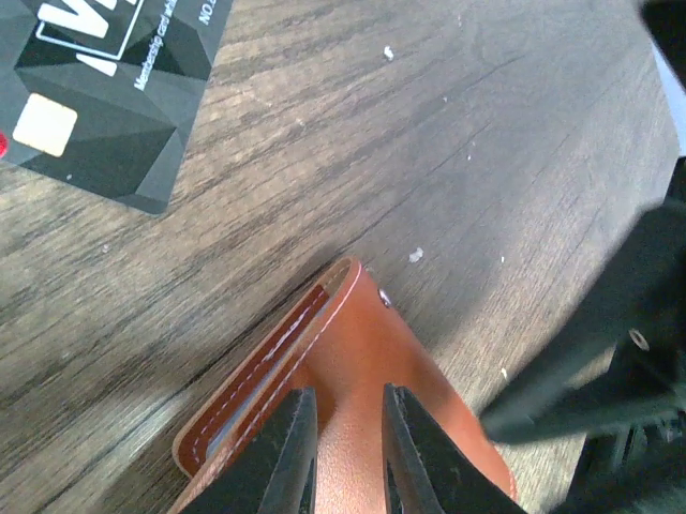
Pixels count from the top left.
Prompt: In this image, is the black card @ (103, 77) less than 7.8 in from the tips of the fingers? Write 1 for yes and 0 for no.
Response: 1

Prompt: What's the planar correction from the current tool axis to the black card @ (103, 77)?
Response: 2.2 in left and 2.7 in up

